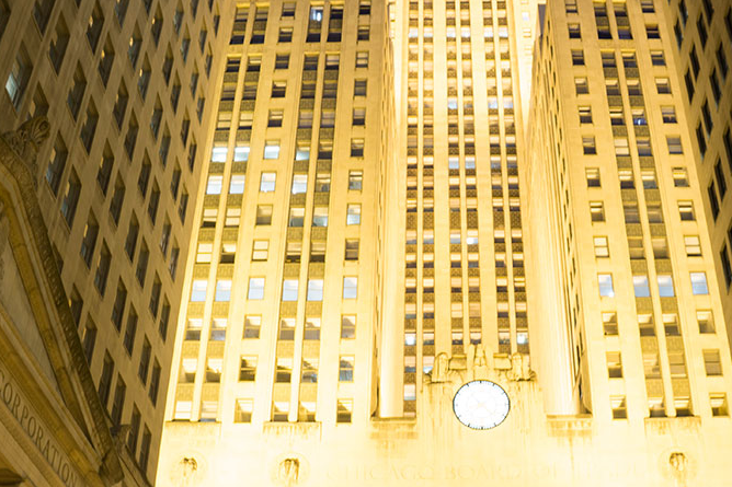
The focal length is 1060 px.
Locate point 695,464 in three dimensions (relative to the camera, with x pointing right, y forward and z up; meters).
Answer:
(22.47, 70.74, -15.11)

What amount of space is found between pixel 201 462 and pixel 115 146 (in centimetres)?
3412

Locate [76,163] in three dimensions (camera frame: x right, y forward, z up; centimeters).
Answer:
(-1071, 4032, 293)

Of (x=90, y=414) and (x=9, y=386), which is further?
(x=90, y=414)

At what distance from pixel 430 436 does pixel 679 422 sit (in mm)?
17451

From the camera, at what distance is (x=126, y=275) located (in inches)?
1827

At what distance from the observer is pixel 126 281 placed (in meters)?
46.4

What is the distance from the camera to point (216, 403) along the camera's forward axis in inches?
3041

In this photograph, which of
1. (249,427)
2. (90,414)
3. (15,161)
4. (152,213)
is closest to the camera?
(15,161)

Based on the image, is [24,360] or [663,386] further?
[663,386]

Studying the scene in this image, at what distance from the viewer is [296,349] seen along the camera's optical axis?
79.7 m

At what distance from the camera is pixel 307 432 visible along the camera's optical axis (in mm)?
74307

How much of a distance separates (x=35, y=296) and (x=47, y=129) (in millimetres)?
5119

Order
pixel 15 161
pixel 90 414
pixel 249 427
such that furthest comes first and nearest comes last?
pixel 249 427 → pixel 90 414 → pixel 15 161

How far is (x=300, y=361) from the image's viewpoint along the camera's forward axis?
79.1m

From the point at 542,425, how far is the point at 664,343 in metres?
11.6

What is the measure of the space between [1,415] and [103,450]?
9.43 m

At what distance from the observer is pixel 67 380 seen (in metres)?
36.0

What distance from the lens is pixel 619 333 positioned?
7791cm

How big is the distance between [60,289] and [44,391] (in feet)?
11.7

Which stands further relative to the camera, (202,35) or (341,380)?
(341,380)

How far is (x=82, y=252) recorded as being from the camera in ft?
135

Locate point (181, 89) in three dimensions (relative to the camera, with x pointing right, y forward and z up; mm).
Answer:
(-9312, 55025, 7797)
